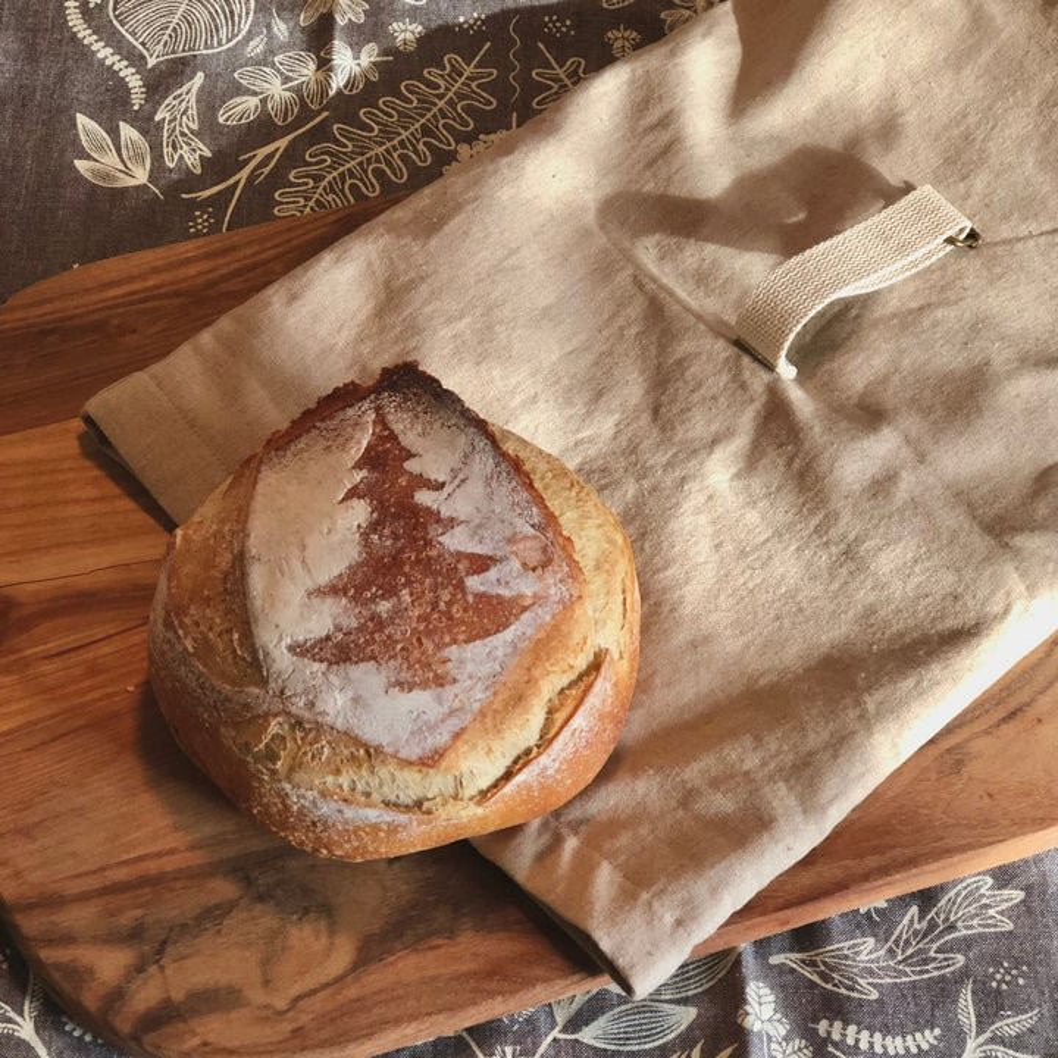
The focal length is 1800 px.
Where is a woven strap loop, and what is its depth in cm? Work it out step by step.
Position in the image: (850, 271)
Edges: (738, 338), (952, 206)
Size in pixels = sqrt((952 - 738)^2 + (338 - 206)^2) = 251 px
Real size ≈ 11.4 cm
Distance = focal length * real size / size in pixels = 1800 * 11.4 / 251 = 81.8 cm
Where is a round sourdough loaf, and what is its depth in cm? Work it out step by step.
Position in the image: (397, 625)
Edges: (155, 678), (635, 581)
Size in pixels = sqrt((635 - 155)^2 + (678 - 581)^2) = 490 px
Real size ≈ 18.7 cm
Distance = focal length * real size / size in pixels = 1800 * 18.7 / 490 = 68.7 cm
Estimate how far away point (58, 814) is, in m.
0.735
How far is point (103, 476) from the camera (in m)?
0.822
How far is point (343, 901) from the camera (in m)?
0.722
